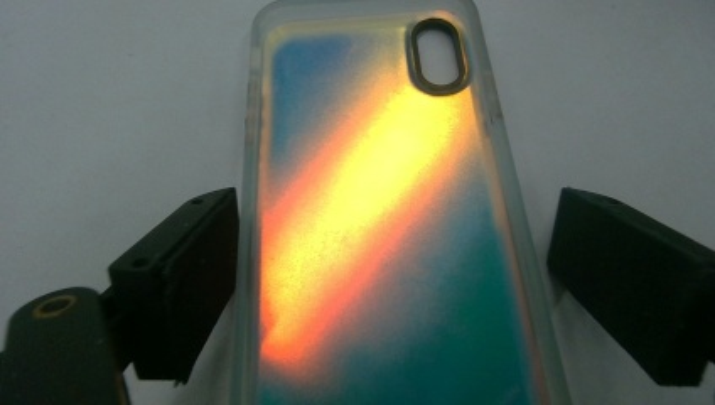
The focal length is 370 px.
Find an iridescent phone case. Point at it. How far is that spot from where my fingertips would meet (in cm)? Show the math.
Where the fingertips would meet: at (390, 209), depth ~ 11.2 cm
Iridescent phone case: at (393, 313), depth ~ 8.8 cm
Forward = object depth - fingertip depth = 8.8 - 11.2 = -2.4 cm
Right of the fingertips ~ -0.1 cm
Down from the fingertips ~ 2.4 cm
Straight-line distance = sqrt(forward**2 + right**2 + down**2) = sqrt((-2.4)**2 + (-0.1)**2 + 2.4**2) = 3.4 cm
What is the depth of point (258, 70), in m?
0.124
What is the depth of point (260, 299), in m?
0.090
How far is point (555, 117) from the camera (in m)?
0.115
